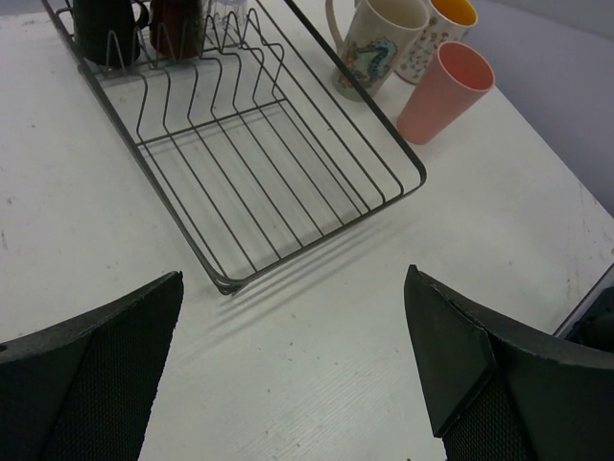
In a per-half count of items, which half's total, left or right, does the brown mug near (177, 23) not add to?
right
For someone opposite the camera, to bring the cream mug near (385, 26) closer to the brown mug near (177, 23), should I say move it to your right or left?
right
